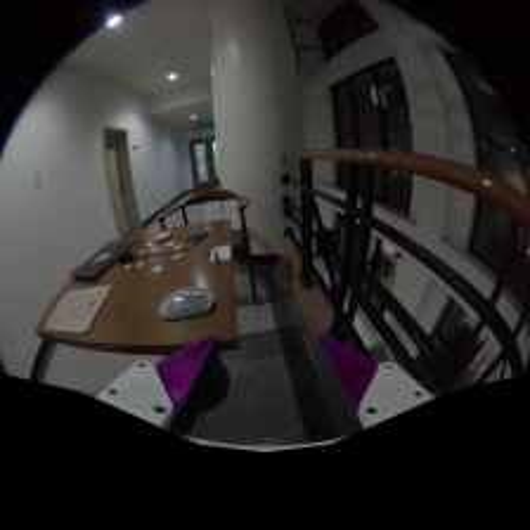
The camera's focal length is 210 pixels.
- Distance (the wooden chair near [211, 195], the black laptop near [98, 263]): 1100 millimeters
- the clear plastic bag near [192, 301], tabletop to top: 34 millimeters
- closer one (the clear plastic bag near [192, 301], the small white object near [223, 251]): The clear plastic bag
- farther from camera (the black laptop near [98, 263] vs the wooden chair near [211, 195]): The wooden chair
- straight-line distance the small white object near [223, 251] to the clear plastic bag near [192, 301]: 278 millimeters
